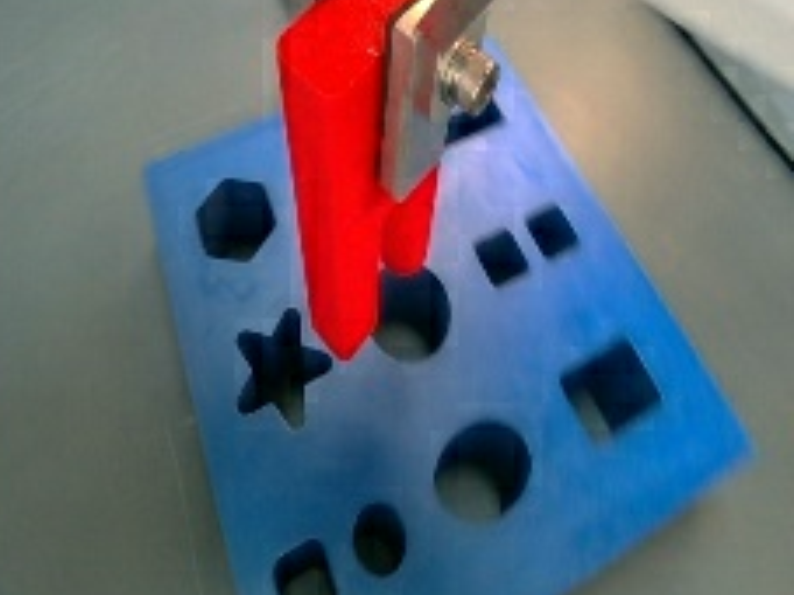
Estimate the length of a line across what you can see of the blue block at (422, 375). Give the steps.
Physical size ~ 22.9 cm
Endpoints: (205, 446), (658, 300)
Size in the image = sqrt((658 - 205)**2 + (446 - 300)**2) = 476 px
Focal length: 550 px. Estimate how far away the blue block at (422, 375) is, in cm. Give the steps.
Distance from the camera = focal length * physical size / size in the image = 550 * 22.9 / 476 = 26.5 cm
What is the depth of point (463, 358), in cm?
26.3
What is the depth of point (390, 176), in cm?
13.1
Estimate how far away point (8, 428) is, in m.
0.292
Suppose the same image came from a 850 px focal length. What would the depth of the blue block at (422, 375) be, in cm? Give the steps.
Distance from the camera = focal length * physical size / size in the image = 850 * 22.9 / 476 = 40.9 cm
